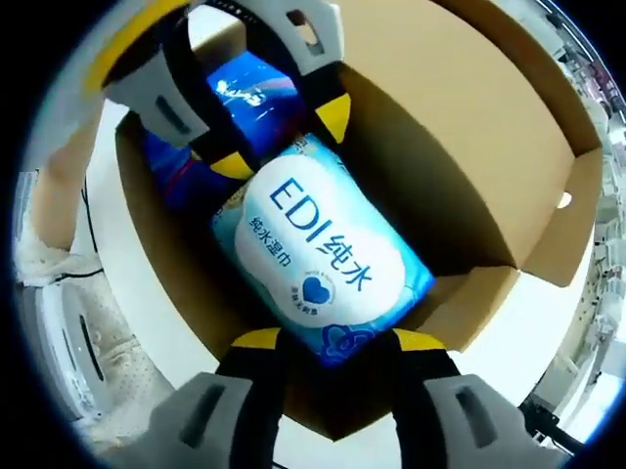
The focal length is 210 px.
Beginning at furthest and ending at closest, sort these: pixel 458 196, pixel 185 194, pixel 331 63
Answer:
1. pixel 185 194
2. pixel 458 196
3. pixel 331 63

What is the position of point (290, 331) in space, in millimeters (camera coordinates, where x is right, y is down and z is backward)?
(-23, 55, -110)

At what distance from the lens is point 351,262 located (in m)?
0.109

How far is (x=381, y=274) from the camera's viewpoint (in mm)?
110

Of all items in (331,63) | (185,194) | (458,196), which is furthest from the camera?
(185,194)

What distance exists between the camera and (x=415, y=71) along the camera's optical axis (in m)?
0.081

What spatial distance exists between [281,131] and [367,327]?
0.148 meters

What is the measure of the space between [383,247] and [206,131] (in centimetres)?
11.3

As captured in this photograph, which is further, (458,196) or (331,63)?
(458,196)

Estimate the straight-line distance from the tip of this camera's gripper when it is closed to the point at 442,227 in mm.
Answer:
92

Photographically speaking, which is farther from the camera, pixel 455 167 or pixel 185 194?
pixel 185 194

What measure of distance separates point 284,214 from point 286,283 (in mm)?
38

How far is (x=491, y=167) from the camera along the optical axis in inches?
3.20

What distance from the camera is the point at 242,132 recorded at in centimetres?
11.8

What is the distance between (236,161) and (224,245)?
2.04 inches

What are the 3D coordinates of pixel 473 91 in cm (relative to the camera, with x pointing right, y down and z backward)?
(8.9, -9.1, -7.8)

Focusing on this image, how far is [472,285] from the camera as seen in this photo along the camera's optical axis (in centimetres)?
10.5

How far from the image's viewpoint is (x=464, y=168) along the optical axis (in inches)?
3.26

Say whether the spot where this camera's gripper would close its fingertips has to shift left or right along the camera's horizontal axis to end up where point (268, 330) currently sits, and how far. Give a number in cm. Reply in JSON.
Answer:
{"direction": "left", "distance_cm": 4.5}

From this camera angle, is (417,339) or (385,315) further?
(385,315)

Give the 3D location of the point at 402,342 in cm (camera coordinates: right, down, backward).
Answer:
(3.3, 4.8, -8.1)

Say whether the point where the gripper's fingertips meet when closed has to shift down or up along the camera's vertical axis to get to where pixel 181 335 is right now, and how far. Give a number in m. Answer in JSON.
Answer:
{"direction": "down", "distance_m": 0.051}

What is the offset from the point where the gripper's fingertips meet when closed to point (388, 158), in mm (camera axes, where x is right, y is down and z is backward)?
(29, -109, 0)

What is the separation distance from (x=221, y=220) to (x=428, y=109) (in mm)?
137

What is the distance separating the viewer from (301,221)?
0.361ft

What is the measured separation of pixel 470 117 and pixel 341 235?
0.340ft

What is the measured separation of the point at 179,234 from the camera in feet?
0.405
